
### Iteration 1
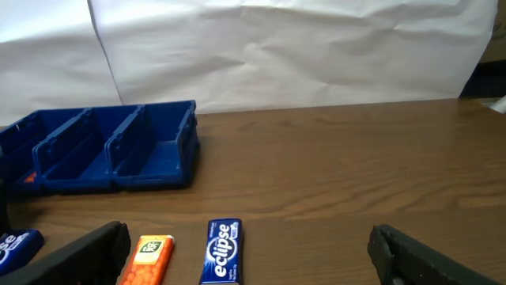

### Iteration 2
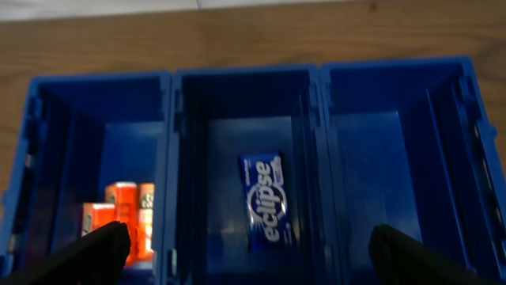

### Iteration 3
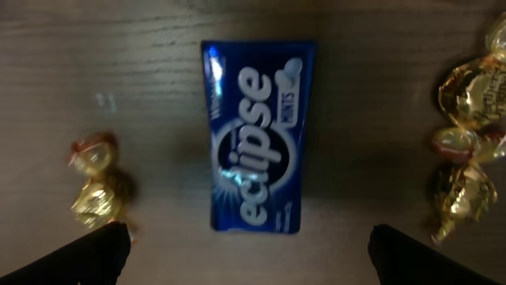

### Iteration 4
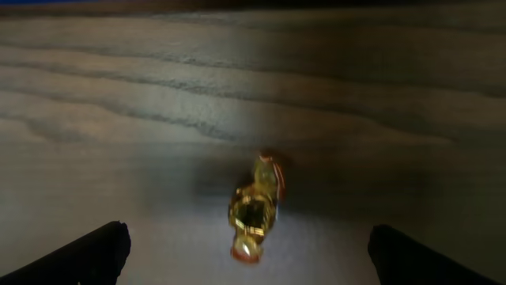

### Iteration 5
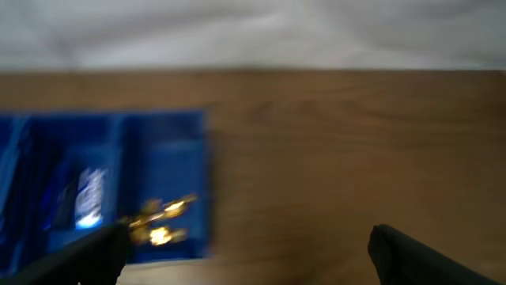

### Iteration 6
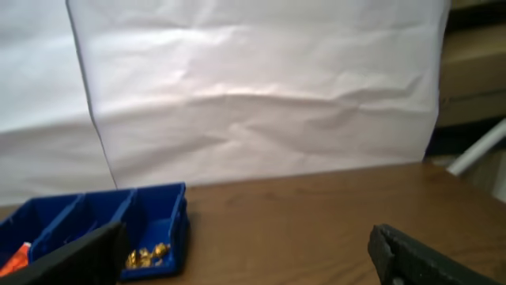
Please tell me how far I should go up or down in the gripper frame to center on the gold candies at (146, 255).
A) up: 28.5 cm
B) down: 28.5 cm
B
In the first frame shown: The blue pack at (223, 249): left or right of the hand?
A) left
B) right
A
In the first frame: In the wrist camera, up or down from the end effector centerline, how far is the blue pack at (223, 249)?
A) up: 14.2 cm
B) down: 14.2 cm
B
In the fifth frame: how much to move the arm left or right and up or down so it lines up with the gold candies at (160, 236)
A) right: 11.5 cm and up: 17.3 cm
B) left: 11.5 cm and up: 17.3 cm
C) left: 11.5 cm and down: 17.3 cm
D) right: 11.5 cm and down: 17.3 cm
C
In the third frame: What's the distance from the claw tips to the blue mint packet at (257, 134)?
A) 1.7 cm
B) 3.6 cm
B
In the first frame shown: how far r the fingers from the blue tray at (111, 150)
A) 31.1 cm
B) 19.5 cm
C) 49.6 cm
A
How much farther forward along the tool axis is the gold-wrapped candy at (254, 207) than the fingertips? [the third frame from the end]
2.1 cm
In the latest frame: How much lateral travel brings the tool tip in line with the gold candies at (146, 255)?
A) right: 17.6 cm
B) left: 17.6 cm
B
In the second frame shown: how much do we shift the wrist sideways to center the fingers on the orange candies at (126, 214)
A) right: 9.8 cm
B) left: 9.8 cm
B
